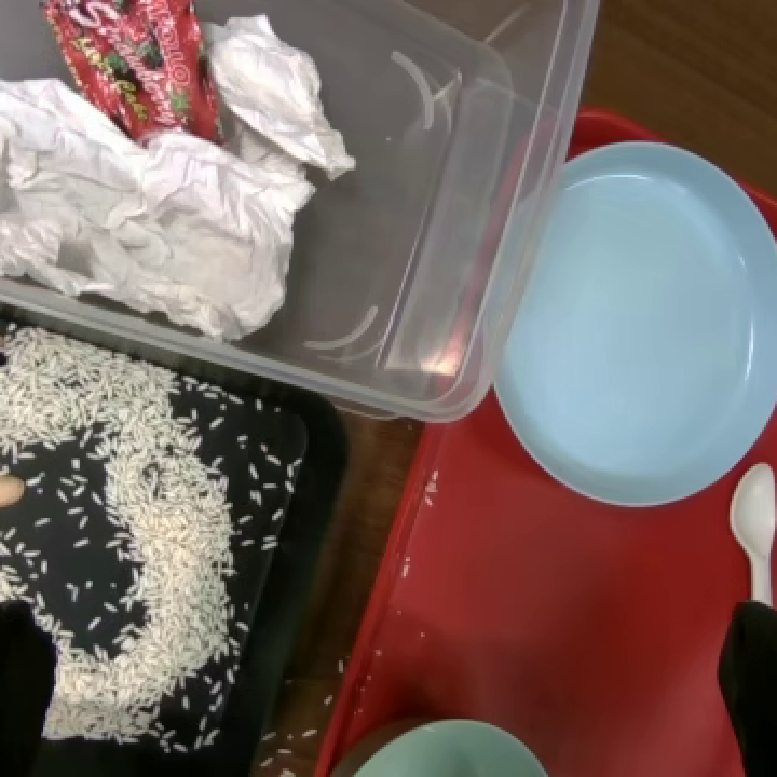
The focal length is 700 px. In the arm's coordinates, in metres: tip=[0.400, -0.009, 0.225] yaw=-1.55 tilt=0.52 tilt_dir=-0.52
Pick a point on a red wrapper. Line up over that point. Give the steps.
Red wrapper: at (130, 39)
Going straight down, the gripper lands at: (238, 455)
Gap right in the image ≈ -0.046 m
Gap up in the image ≈ 0.166 m
Image right, in the arm's axes = (cos(yaw), sin(yaw)) = (cos(-1.55), sin(-1.55)) = (0.021, -1.000)
Image up, in the arm's axes = (-sin(yaw), cos(yaw)) = (1.000, 0.021)
Move = gap right * image right + gap up * image up = -0.046 * (0.021, -1.000) + 0.166 * (1.000, 0.021) = (0.165, 0.049) m
Goal = tip + move = (0.400, -0.009) + (0.165, 0.049) = (0.565, 0.040) m
Length of the move = sqrt(0.165^2 + 0.049^2) = 0.172 m
Lined up before the move (within 0.02 m)? 0.172 >= 0.02, so no
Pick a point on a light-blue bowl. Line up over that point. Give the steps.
Light-blue bowl: at (648, 346)
Going straight down, the gripper lands at: (238, 455)
Gap right in the image ≈ 0.216 m
Gap up in the image ≈ 0.055 m
Image right, in the arm's axes = (cos(yaw), sin(yaw)) = (cos(-1.55), sin(-1.55)) = (0.021, -1.000)
Image up, in the arm's axes = (-sin(yaw), cos(yaw)) = (1.000, 0.021)
Move = gap right * image right + gap up * image up = 0.216 * (0.021, -1.000) + 0.055 * (1.000, 0.021) = (0.060, -0.215) m
Goal = tip + move = (0.400, -0.009) + (0.060, -0.215) = (0.460, -0.224) m
Length of the move = sqrt(0.060^2 + (-0.215)^2) = 0.223 m
Lined up before the move (within 0.02 m)? 0.223 >= 0.02, so no
